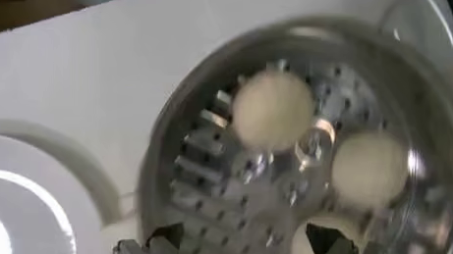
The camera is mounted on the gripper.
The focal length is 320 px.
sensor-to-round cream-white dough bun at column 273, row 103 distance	274 millimeters
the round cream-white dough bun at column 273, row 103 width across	71 millimeters
